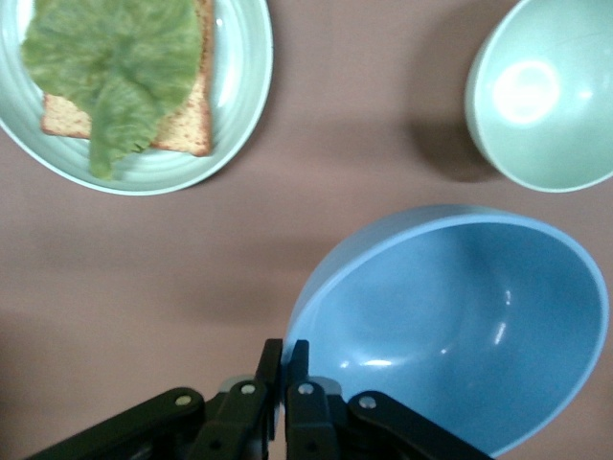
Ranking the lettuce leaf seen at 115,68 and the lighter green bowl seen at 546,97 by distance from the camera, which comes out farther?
The lighter green bowl, it's more distant.
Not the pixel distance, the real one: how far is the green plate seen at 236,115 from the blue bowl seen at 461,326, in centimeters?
Straight line: 20.4 cm.
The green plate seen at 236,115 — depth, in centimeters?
27.0 cm or so.
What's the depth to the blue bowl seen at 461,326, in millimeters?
194 mm from the camera.
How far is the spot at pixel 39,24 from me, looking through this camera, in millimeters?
234 mm or so.
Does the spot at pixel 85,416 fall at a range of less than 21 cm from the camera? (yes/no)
no
